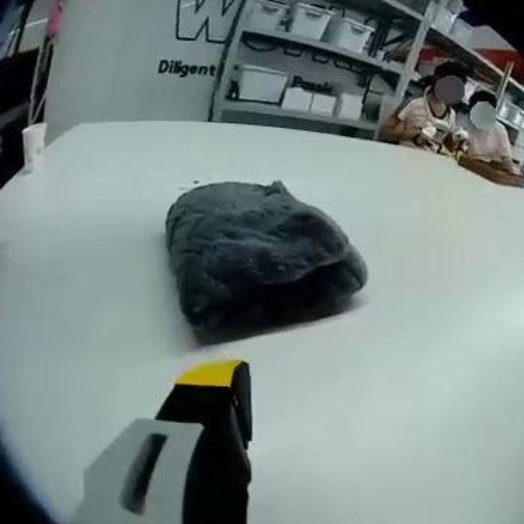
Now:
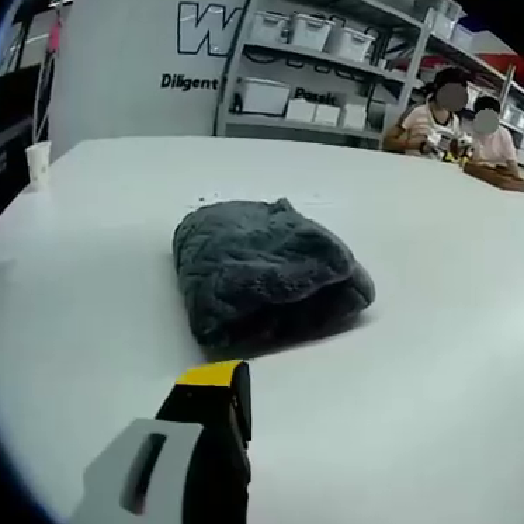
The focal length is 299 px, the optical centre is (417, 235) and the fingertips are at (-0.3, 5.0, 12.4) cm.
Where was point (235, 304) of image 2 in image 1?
[227, 282]
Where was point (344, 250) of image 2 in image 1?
[338, 232]
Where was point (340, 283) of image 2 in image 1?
[334, 264]
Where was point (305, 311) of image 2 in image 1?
[298, 292]
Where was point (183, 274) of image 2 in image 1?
[175, 252]
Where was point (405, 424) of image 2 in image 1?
[396, 411]
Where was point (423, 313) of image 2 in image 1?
[415, 300]
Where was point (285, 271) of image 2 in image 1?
[279, 251]
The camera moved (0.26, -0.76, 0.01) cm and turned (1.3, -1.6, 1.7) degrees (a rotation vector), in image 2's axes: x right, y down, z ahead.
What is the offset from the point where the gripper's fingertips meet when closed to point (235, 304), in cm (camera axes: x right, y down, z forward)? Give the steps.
In image 1: (227, 282)
Lens distortion: too large to triangulate
Estimated depth ≈ 17.9 cm
Right of the camera ≈ -12.9 cm
Down from the camera ≈ 4.9 cm
From the fingertips = (right, down, depth) - fingertips = (-12.9, 4.9, 17.9) - (-0.3, 5.0, 12.4) = (-12.6, -0.1, 5.5) cm
If I closed now, would that point be between the fingertips? no
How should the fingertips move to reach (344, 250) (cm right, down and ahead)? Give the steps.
In image 1: (338, 232)
Lens distortion: small
Corrected for the turn = (338, 232) rotated by (-1.3, 1.6, -1.7) degrees = (347, 241)
Disparity in y = 241 - 250 = -9 px, too small to triangulate
Estimated depth ≈ 25.4 cm
Right of the camera ≈ -6.3 cm
Down from the camera ≈ 1.4 cm
From the fingertips = (right, down, depth) - fingertips = (-6.3, 1.4, 25.4) - (-0.3, 5.0, 12.4) = (-6.0, -3.6, 13.0) cm
If I closed now, would that point be between the fingertips? no
